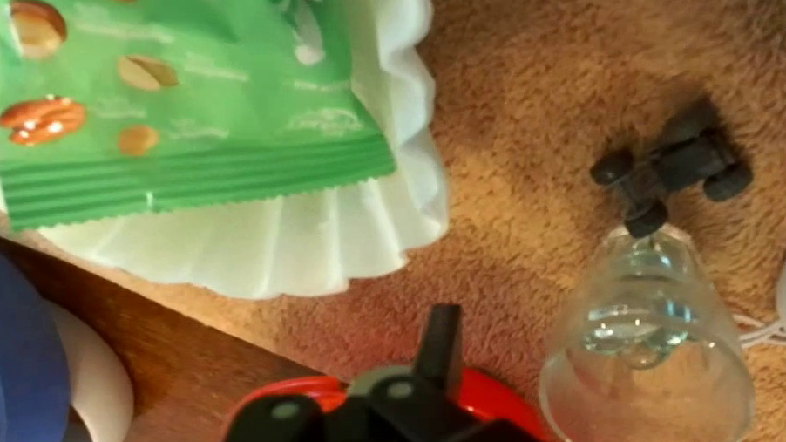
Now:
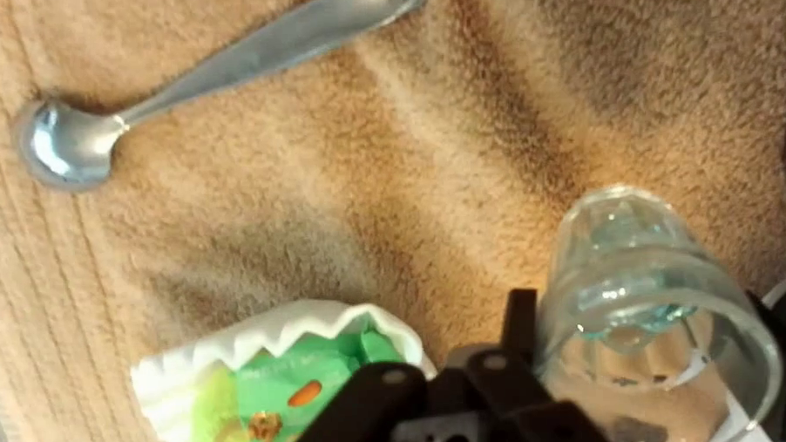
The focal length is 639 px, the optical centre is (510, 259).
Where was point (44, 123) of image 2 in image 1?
out of view
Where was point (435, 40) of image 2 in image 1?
out of view
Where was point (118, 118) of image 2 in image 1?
out of view
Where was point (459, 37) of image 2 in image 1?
out of view
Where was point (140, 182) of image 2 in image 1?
out of view
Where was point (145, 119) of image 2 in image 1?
out of view
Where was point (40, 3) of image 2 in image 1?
out of view
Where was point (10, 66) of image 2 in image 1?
out of view
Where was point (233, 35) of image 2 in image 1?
out of view
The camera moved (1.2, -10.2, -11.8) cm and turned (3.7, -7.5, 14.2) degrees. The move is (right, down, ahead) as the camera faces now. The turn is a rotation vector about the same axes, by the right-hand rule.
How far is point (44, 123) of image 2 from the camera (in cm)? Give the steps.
Same point in image 1: out of view, so can't triangulate
Estimated depth ≈ 26.1 cm
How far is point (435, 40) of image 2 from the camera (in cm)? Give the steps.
Same point in image 1: out of view, so can't triangulate
Estimated depth ≈ 22.1 cm
